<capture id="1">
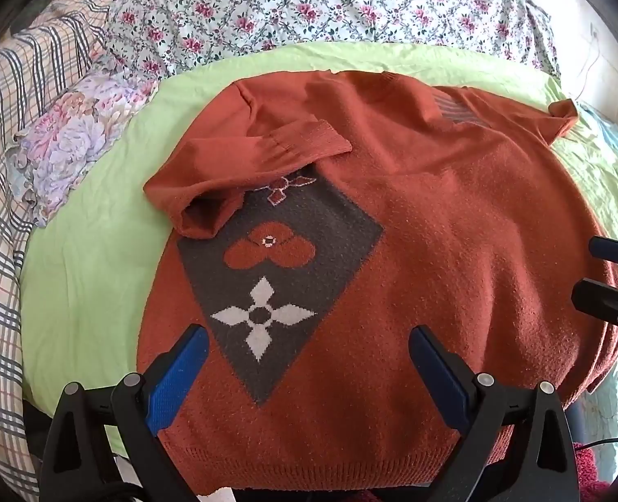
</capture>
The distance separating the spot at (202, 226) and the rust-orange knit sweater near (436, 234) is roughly 0.196 metres.
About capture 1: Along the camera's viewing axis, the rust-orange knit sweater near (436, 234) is 0.175 metres out.
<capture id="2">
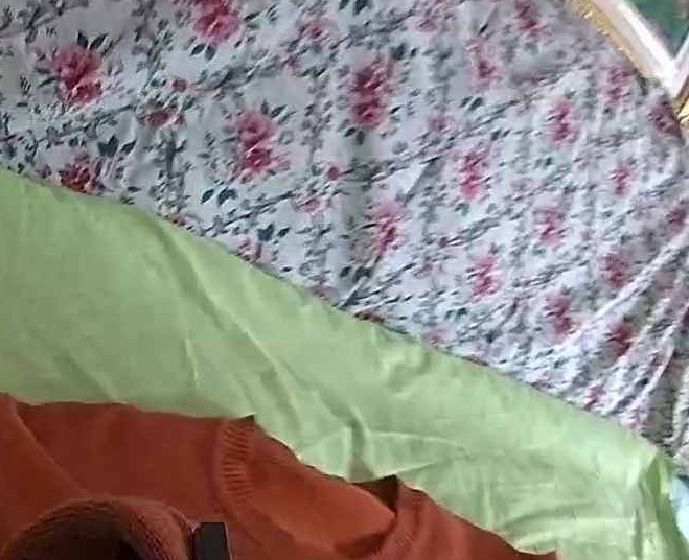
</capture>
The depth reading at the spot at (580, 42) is 0.658 metres.
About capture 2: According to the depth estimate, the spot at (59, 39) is 0.413 metres from the camera.
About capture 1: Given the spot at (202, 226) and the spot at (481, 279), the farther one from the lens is the spot at (202, 226).
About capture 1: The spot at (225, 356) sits 0.152 metres from the camera.
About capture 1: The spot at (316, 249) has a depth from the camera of 0.189 metres.
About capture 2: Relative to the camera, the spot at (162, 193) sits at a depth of 0.501 metres.
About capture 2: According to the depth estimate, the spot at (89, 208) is 0.459 metres from the camera.
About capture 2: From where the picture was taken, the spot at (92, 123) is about 0.458 metres away.
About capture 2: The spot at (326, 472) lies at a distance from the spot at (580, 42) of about 0.539 metres.
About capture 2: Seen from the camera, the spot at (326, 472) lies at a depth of 0.441 metres.
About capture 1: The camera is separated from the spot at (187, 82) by 0.457 metres.
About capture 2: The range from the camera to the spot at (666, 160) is 0.788 metres.
